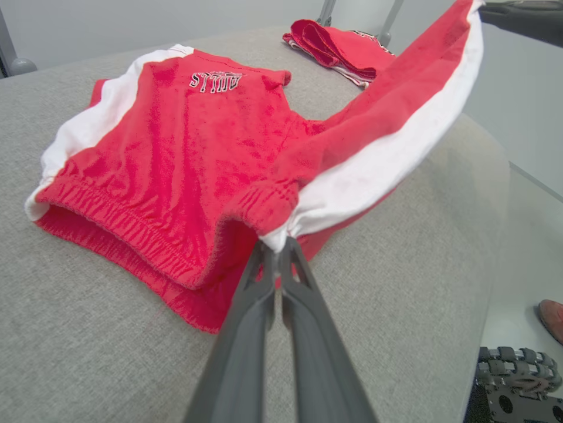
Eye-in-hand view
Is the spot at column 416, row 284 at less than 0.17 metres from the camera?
no

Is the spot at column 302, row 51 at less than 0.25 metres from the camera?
no

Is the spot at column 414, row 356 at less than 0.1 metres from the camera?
no

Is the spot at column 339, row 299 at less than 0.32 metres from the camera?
yes

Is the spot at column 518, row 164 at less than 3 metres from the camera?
yes

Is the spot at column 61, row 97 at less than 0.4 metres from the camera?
yes

